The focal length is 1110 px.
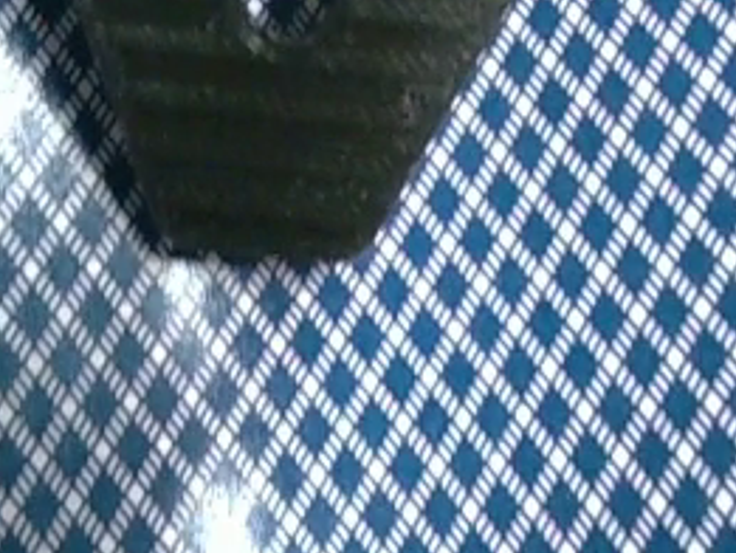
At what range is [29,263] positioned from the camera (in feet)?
0.23

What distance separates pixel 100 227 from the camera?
0.07 m

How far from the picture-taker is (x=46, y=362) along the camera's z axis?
0.07 m

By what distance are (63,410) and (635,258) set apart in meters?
0.04

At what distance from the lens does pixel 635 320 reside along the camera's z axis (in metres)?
0.07

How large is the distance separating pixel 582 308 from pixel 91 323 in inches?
1.25

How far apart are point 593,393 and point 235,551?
0.03 meters

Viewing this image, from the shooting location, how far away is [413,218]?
0.243 feet

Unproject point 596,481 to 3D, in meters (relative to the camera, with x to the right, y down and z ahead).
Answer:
(0.015, 0.013, 0.072)

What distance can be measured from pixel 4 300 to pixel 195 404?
14 millimetres

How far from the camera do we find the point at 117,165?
0.07 meters

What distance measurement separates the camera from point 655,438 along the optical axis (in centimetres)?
7.2

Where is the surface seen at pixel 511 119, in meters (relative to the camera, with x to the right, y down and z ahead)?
(0.010, -0.011, 0.075)

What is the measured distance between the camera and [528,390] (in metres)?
0.07

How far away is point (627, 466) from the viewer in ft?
0.24

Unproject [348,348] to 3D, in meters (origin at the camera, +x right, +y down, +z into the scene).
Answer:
(-0.001, 0.005, 0.072)

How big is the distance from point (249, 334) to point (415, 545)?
1.7cm
